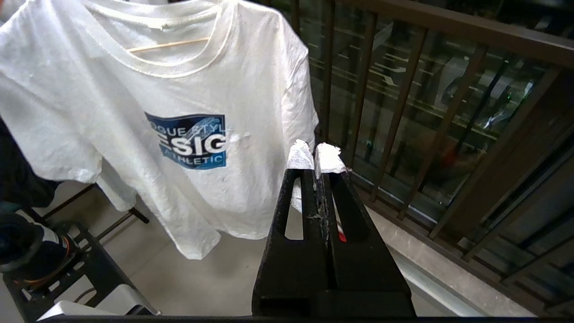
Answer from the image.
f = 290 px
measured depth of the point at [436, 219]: 104.2cm
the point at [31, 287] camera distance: 53.7cm
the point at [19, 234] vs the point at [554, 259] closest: the point at [19, 234]
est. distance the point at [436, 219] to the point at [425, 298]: 36.8cm
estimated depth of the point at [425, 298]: 116.3cm
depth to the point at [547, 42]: 48.7cm
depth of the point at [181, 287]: 124.9cm
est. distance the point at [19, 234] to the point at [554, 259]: 124.5cm
